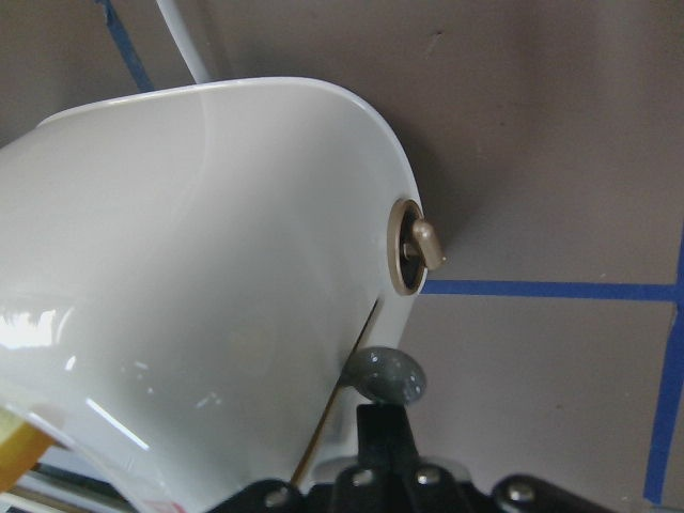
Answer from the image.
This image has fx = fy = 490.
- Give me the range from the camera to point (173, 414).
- 11 centimetres
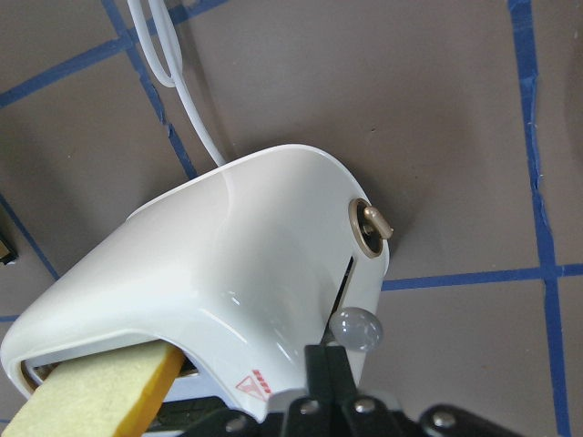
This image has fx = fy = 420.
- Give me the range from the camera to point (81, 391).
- 22 centimetres
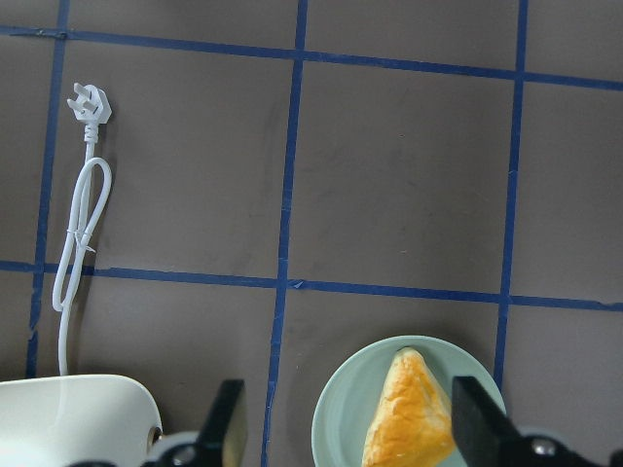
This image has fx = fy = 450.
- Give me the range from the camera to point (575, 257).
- 48 centimetres
